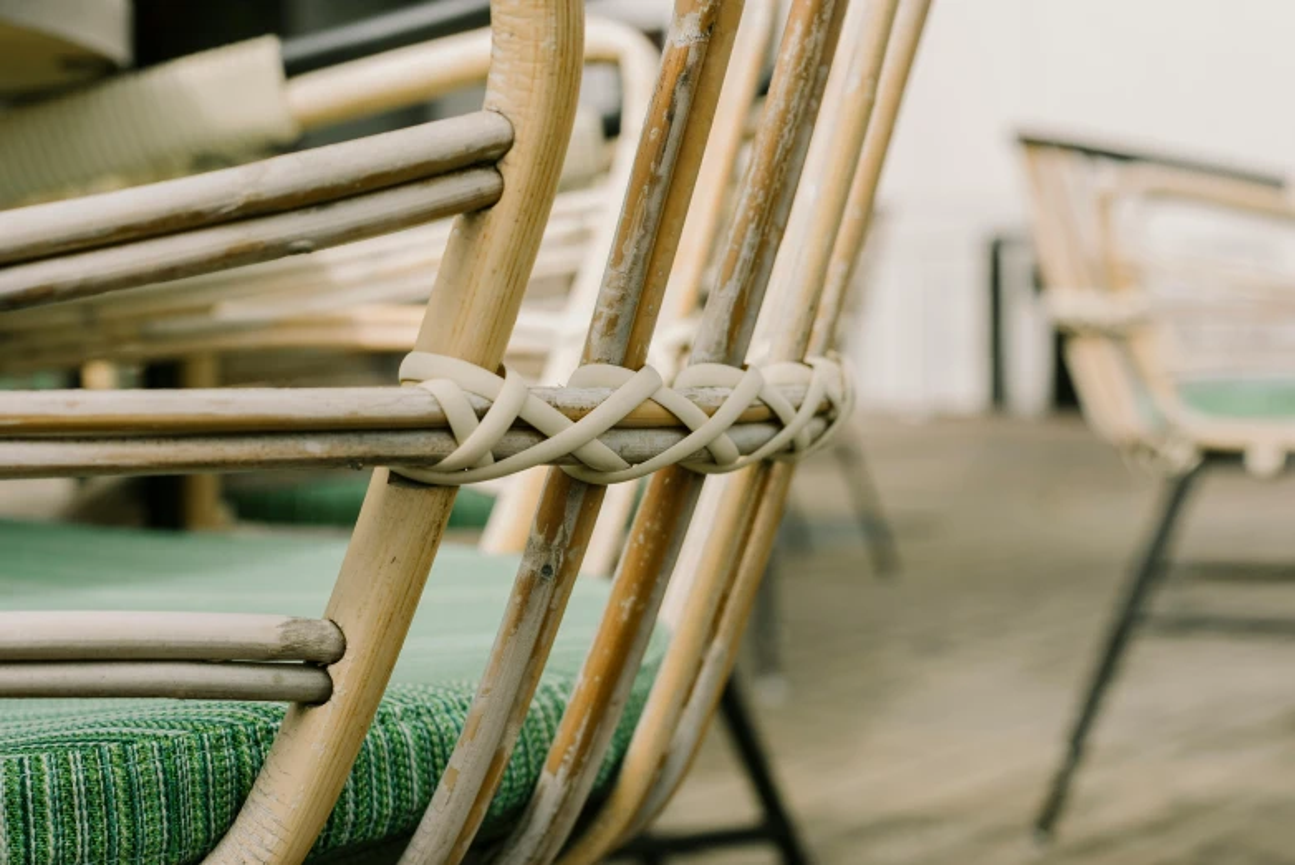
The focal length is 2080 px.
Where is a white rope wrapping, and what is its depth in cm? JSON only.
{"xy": [613, 411], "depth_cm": 85.7}
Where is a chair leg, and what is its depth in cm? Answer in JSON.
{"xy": [1115, 650], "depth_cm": 178.3}
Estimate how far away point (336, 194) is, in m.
0.835
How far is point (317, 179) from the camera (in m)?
0.831
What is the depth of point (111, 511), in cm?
159.8
